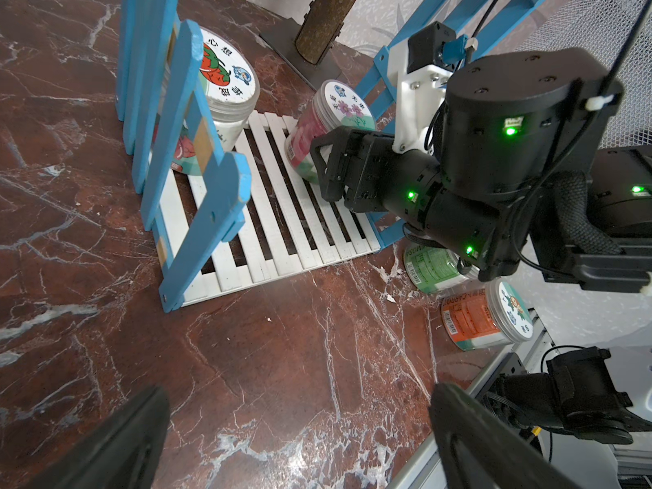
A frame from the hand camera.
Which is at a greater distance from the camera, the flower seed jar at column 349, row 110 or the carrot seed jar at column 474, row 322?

carrot seed jar

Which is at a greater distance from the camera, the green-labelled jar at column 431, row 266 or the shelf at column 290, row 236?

green-labelled jar

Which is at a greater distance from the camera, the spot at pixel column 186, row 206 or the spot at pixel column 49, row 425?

spot at pixel column 186, row 206

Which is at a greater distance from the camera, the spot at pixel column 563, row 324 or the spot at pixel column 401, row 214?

spot at pixel column 563, row 324

